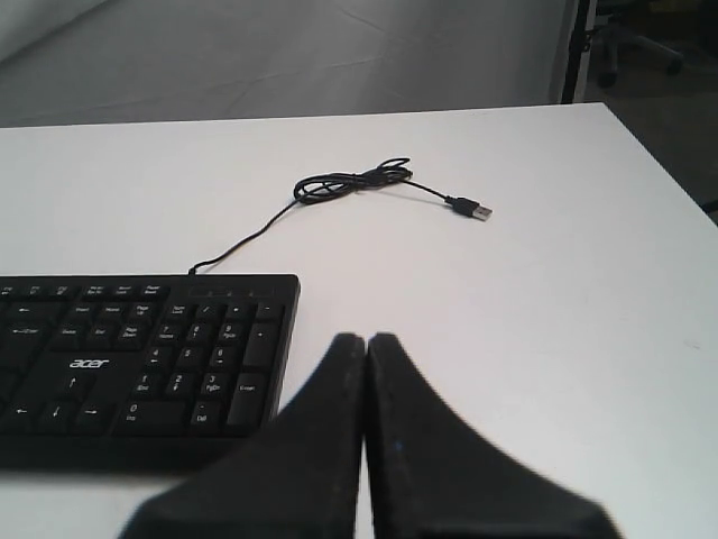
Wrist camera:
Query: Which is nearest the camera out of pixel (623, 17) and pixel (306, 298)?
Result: pixel (306, 298)
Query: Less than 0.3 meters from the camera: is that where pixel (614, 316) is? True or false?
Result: False
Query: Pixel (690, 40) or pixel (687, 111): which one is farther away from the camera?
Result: pixel (690, 40)
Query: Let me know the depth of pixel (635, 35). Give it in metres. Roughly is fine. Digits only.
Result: 2.7
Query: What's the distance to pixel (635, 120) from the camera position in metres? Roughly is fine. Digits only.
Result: 2.4
